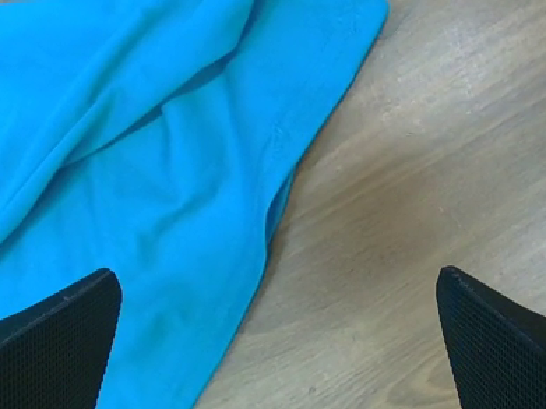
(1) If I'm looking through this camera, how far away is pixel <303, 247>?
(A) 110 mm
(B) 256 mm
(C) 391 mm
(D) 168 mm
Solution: (B)
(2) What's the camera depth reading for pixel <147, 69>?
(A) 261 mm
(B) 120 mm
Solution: (A)
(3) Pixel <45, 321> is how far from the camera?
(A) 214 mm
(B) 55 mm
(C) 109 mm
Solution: (C)
